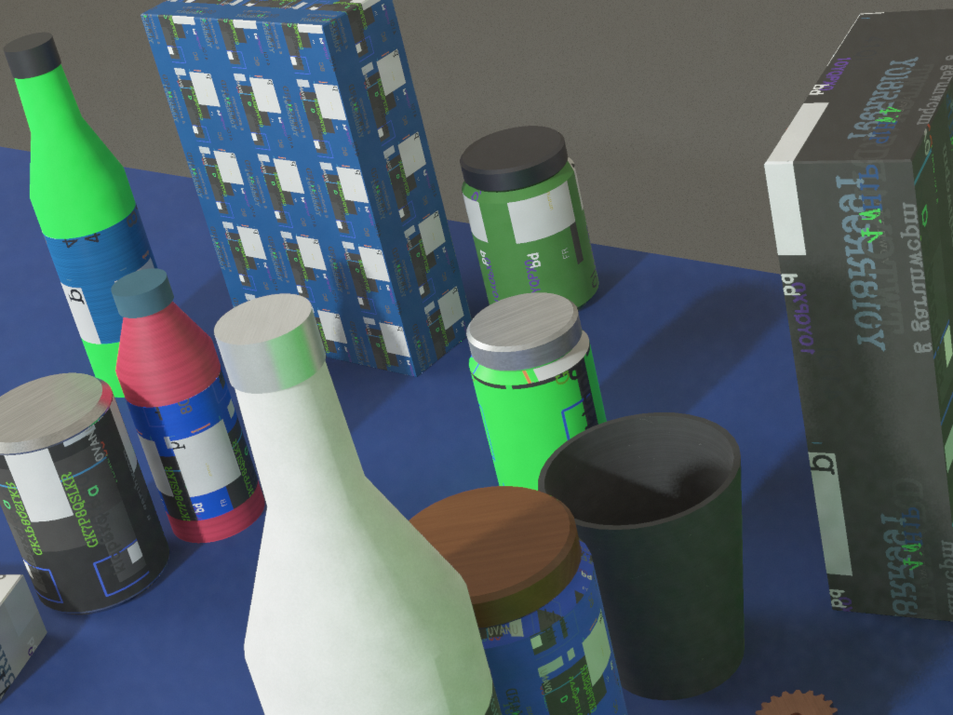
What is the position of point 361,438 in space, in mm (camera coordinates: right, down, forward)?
(-67, 47, 1080)

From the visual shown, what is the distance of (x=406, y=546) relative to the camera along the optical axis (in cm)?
58.6

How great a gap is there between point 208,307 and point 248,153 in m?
0.19

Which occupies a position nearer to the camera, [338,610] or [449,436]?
[338,610]

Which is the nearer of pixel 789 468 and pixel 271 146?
pixel 789 468

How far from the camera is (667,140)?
3321 mm

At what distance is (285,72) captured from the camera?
1.06 m

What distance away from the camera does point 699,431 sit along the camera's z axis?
82.5 centimetres

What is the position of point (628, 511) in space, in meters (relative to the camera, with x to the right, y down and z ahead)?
(0.070, 0.071, 0.853)

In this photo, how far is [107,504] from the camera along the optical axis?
3.134 ft

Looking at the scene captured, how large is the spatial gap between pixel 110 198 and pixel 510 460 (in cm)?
32.8

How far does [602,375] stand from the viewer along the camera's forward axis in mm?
1082

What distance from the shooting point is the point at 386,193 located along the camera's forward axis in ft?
3.54

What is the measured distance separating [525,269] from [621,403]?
123 millimetres

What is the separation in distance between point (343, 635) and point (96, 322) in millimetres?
628

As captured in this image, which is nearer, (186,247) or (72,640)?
(72,640)

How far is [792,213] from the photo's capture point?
29.58 inches

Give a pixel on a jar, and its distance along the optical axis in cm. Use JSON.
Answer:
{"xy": [530, 599], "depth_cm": 66.9}
